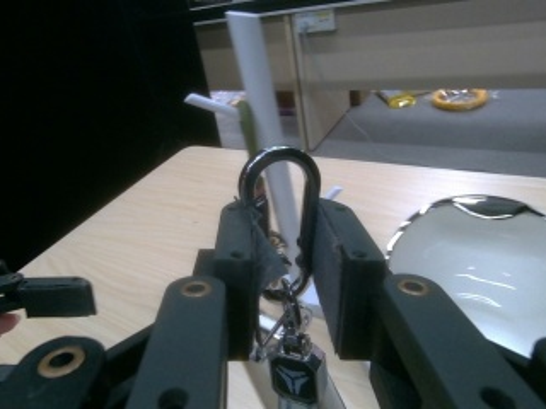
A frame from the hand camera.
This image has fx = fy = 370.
[request] Check: the surface at column 7, row 304 nearer than 300 mm to camera? True or false?
[reply] true
[request] Checking: how far is the black carabiner at column 278, row 155 from my camera right now? Report lengths in millimetres. Answer in a sentence.
[reply] The black carabiner at column 278, row 155 sits about 92 mm away.
[request] Range to the surface at column 24, row 43? Report lengths in millimetres. Answer in a sentence.
[reply] It's 902 mm away.
[request] Depth estimate for the cracked-egg bowl at column 504, row 273, please. Report lengths in millimetres. Answer in a sentence.
[reply] It's roughly 285 mm from the lens.
[request] I'd like the distance from the camera to the tall post at column 260, row 109. Report lengths in millimetres. Answer in a sentence.
[reply] Its depth is about 260 mm.
